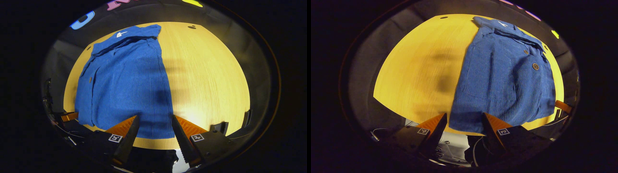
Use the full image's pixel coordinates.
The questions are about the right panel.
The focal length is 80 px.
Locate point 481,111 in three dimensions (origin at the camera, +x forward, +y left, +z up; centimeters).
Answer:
(13.4, -3.1, -4.9)

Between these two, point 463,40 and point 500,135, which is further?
point 463,40

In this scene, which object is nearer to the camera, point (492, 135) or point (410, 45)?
point (492, 135)

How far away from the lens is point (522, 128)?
62 millimetres

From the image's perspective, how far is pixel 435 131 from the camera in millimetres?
79

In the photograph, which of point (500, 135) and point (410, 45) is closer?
point (500, 135)

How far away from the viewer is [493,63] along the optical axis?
153 millimetres

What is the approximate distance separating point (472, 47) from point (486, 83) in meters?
0.109

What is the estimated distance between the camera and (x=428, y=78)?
0.485 feet

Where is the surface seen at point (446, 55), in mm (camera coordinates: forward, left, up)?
(162, 43, 88)

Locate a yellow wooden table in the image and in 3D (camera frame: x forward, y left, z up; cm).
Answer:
(416, 67), at (15.1, 11.3, 5.6)

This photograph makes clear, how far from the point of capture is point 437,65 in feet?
0.508

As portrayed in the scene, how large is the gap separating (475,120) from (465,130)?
0.029m

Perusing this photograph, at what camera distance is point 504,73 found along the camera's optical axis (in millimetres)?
150

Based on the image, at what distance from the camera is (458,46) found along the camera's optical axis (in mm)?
171

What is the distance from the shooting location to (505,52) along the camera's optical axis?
16.8cm

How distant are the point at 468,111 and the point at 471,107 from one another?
0.011 metres

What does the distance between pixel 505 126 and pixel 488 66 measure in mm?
134
